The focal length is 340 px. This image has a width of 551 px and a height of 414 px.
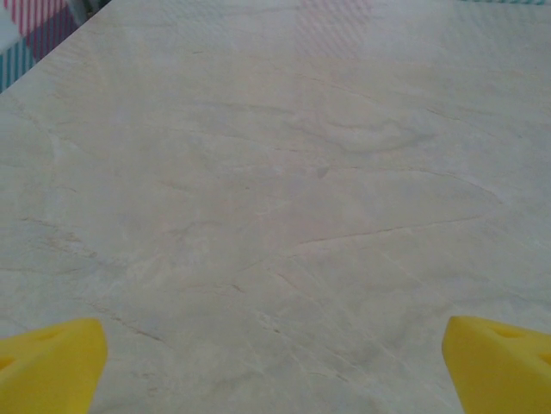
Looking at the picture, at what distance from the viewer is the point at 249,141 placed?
0.746 ft

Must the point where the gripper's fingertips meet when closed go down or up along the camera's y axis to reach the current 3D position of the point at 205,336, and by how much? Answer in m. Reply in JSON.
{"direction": "down", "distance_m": 0.021}

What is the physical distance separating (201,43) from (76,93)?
118 millimetres

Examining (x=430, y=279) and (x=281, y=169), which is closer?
(x=430, y=279)

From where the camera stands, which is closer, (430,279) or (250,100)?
(430,279)

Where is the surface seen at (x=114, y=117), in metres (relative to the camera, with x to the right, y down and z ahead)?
(-0.114, -0.066, 0.245)

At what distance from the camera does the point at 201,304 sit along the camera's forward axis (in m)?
0.157

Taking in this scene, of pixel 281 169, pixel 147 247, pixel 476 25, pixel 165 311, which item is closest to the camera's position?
pixel 165 311

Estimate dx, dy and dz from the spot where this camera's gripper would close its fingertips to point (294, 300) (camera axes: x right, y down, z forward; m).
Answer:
(0.010, 0.008, 0.064)

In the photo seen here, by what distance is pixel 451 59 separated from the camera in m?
0.289

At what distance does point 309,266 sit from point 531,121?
200mm

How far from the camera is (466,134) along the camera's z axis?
0.229 meters

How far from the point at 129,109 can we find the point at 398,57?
227mm

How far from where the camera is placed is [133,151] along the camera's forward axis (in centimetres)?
22.3

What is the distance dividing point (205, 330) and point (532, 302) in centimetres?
15.0

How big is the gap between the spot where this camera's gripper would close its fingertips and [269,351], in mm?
57

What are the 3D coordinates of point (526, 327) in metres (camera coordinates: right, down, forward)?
(0.113, 0.053, 0.148)

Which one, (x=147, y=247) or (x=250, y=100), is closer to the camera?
(x=147, y=247)

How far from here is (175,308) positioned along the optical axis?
0.511ft

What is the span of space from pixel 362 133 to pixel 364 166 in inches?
1.27

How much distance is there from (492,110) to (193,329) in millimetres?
251

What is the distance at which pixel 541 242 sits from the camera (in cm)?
17.5

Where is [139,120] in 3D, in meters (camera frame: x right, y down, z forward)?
(-0.094, -0.063, 0.244)

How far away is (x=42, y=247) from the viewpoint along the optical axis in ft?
0.582

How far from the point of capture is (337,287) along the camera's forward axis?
0.528 ft

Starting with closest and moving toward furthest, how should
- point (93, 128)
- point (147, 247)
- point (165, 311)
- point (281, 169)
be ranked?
point (165, 311), point (147, 247), point (281, 169), point (93, 128)

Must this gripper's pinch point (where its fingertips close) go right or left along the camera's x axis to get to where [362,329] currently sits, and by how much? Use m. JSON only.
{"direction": "right", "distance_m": 0.040}
